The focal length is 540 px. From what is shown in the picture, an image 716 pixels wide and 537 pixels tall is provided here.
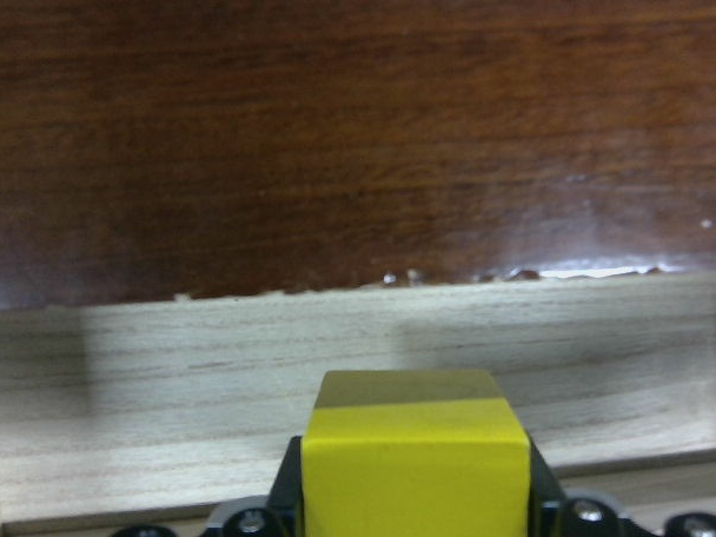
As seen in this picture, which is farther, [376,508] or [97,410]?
[97,410]

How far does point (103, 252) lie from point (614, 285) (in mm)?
179

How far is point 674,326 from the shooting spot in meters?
0.21

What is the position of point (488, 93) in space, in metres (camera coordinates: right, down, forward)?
(0.027, -0.036, 0.110)

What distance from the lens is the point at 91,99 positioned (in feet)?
0.34

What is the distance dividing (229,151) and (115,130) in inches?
0.85

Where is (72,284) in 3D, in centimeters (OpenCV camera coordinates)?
(-5.5, 0.3, 10.6)

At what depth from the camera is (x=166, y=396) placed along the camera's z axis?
195 millimetres

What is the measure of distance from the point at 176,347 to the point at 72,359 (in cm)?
3.5

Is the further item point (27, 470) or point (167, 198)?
point (27, 470)

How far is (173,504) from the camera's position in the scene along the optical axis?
0.20m

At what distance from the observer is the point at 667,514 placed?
18.7 centimetres

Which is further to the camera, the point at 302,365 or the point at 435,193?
the point at 302,365

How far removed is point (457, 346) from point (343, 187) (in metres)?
0.11

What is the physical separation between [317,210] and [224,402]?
113 mm

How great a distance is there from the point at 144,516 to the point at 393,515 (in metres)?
0.12

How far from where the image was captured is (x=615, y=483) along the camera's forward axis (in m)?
0.21

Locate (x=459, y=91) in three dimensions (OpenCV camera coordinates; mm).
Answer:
(21, -36, 110)

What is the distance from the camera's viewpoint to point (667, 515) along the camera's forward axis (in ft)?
0.61

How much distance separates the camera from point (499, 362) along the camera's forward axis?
20.5cm

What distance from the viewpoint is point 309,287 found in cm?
11.0
